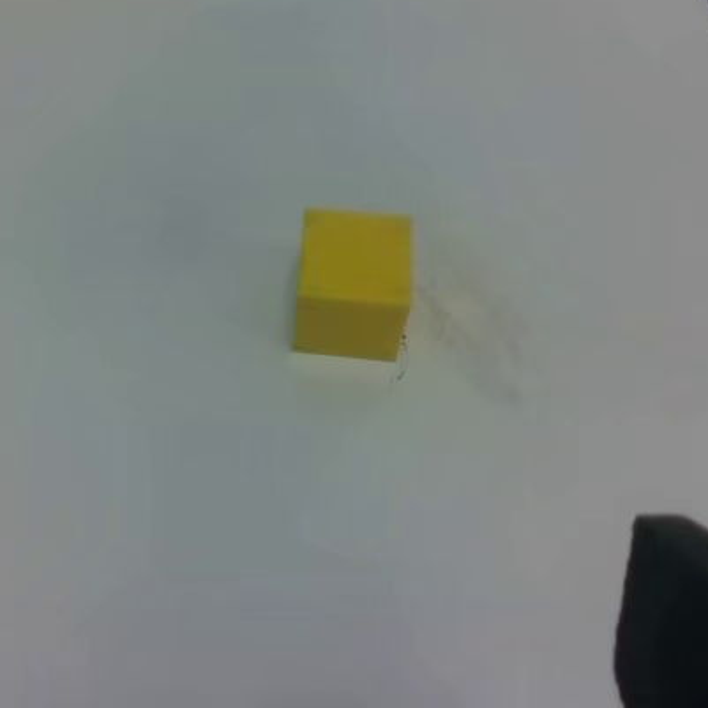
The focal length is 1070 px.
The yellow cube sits 0.26 metres from the gripper's fingertips.
